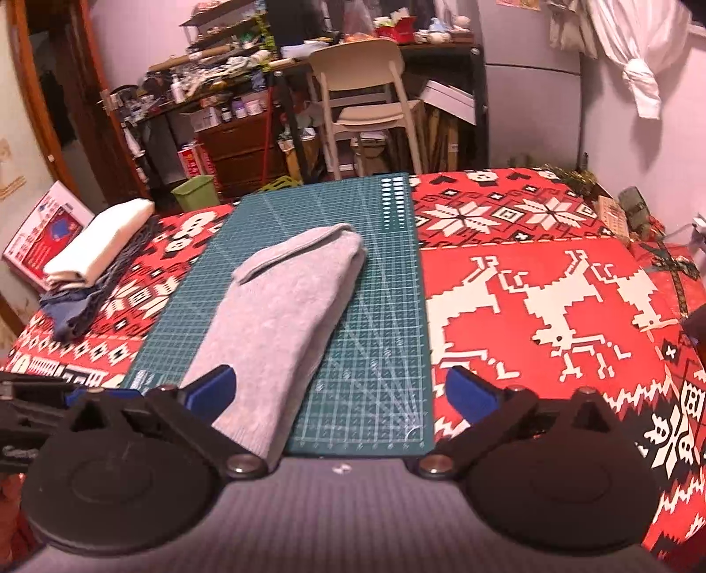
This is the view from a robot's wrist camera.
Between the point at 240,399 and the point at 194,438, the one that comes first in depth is the point at 194,438.
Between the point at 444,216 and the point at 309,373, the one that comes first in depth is the point at 309,373.
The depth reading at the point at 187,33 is 149 centimeters.
